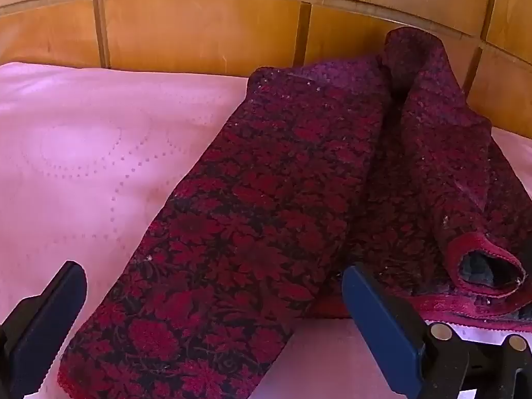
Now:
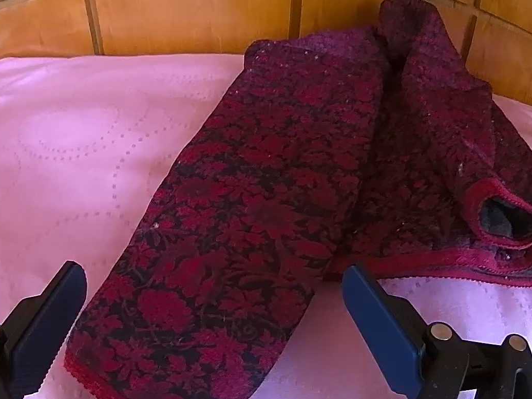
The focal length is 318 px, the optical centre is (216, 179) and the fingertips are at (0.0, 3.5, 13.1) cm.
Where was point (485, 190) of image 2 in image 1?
[466, 245]
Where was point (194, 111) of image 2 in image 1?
[195, 136]
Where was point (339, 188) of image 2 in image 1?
[326, 231]
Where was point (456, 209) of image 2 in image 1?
[439, 258]
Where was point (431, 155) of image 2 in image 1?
[421, 200]
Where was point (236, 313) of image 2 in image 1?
[219, 347]
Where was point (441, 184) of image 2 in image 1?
[428, 230]
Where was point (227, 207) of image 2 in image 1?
[218, 246]
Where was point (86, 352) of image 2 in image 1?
[79, 371]
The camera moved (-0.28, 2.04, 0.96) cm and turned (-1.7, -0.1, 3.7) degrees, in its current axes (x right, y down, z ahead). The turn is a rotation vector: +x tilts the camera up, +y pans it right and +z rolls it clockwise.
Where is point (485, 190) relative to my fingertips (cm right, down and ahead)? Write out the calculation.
Same point in image 1: (466, 245)
Lens distortion: too large to triangulate
Estimated depth: about 14.5 cm
Right of the camera: about 16.7 cm
Down from the camera: about 0.7 cm
Offset = (right, down, depth) - fingertips = (16.7, 0.7, 14.5) - (0.0, 3.5, 13.1) = (16.7, -2.8, 1.4) cm
Would the fingertips close on that exact spot? no
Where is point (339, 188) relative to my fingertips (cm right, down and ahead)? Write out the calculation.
Same point in image 1: (326, 231)
Lens distortion: too large to triangulate
Estimated depth: about 22.4 cm
Right of the camera: about 9.1 cm
Down from the camera: about 0.6 cm
Offset = (right, down, depth) - fingertips = (9.1, 0.6, 22.4) - (0.0, 3.5, 13.1) = (9.1, -2.9, 9.3) cm
Would the fingertips close on that exact spot? no
